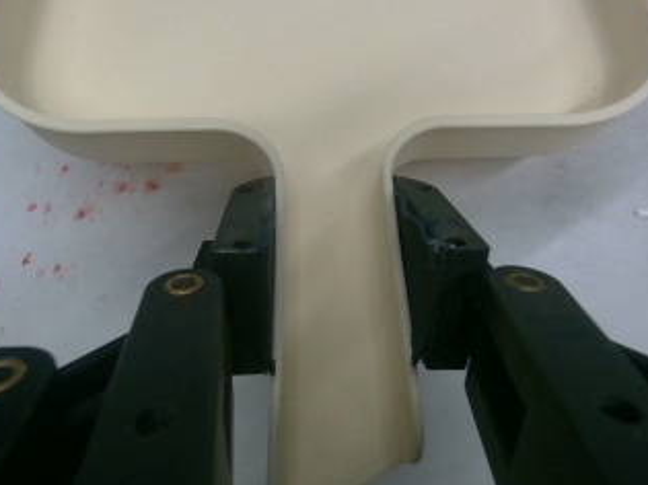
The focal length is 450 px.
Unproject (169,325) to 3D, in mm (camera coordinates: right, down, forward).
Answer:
(-22, 12, 62)

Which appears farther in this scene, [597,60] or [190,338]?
[597,60]

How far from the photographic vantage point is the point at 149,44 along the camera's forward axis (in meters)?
0.129

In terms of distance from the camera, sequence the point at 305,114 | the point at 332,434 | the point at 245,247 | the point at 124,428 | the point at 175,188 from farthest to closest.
the point at 175,188 > the point at 305,114 > the point at 332,434 > the point at 245,247 > the point at 124,428

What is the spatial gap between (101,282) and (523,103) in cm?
13.6

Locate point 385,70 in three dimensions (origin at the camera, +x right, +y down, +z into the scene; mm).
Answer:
(17, -49, 128)

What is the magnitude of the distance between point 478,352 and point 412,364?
0.053 ft

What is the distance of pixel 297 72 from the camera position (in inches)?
5.01

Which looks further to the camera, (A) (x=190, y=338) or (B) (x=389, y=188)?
(B) (x=389, y=188)

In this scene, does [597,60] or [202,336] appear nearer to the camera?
[202,336]

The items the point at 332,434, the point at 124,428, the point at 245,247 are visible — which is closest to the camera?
the point at 124,428

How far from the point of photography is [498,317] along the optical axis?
69mm

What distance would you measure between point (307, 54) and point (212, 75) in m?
0.028

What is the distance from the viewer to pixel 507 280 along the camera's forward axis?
0.244 feet

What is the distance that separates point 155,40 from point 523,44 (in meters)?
0.108

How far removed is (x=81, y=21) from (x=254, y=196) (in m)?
0.088

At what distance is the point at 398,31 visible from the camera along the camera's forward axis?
132mm

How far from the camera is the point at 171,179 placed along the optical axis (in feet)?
0.470

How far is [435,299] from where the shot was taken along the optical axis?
0.258 ft

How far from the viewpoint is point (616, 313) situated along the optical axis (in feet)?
0.432

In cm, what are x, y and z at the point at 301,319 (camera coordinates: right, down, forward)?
(-0.5, 1.8, 10.4)

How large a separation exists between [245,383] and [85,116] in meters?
0.086

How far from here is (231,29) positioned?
0.433 feet
